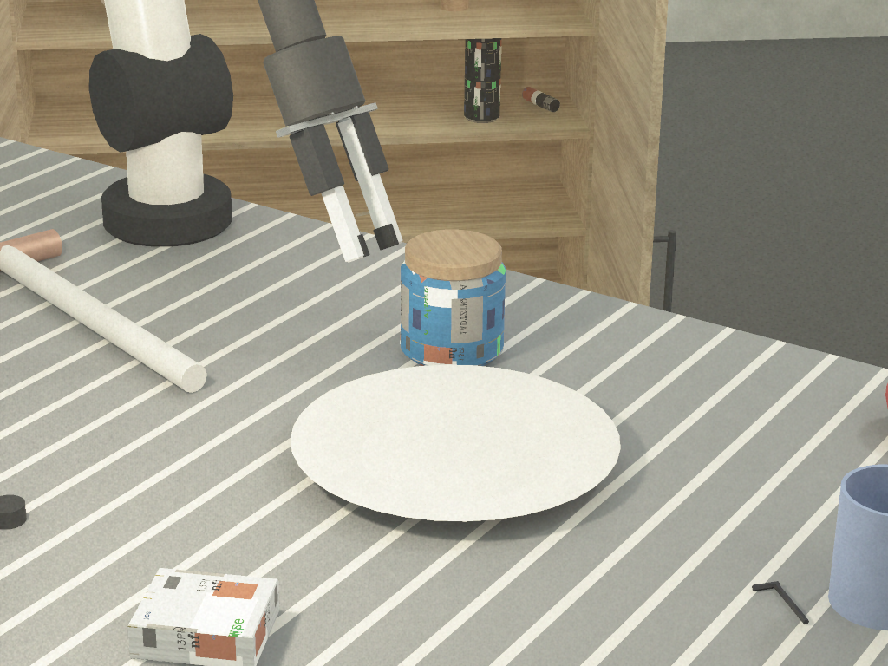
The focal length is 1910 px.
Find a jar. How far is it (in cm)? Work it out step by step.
Pixel: (453, 298)
Edge pixels: (453, 230), (453, 364)
Size in pixels = 364 − 230 = 134 px
Physical size ≈ 11.8 cm
Depth = focal length × physical size / size in pixels = 1910 × 11.8 / 134 = 168.2 cm
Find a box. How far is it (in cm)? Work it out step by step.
Pixel: (204, 618)
Edge pixels: (136, 612), (272, 625)
Size in pixels = √((272 − 136)² + (625 − 612)²) = 137 px
Physical size ≈ 8.9 cm
Depth = focal length × physical size / size in pixels = 1910 × 8.9 / 137 = 124.1 cm
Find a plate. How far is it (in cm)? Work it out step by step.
Pixel: (455, 442)
Edge pixels: (290, 442), (619, 442)
Size in pixels = 619 − 290 = 329 px
Physical size ≈ 25.3 cm
Depth = focal length × physical size / size in pixels = 1910 × 25.3 / 329 = 146.9 cm
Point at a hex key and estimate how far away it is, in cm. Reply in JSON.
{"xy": [783, 596], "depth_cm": 130.4}
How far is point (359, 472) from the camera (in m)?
1.45
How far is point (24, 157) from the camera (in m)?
2.09
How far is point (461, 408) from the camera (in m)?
1.55
